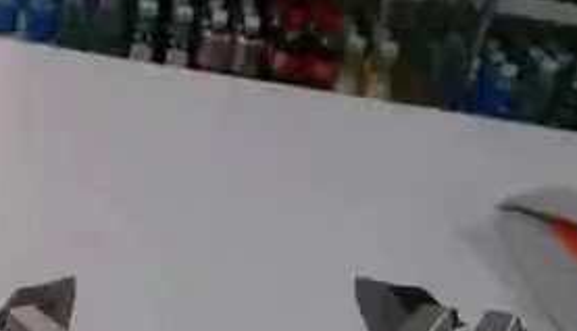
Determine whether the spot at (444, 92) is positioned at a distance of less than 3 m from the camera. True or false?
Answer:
true
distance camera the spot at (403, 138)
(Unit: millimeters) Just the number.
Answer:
603
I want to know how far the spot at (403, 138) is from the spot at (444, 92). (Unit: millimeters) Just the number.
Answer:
835
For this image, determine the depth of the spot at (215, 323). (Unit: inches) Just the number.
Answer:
14.2
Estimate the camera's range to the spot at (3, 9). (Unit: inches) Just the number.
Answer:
50.9
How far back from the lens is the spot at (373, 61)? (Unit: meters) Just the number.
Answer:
1.479
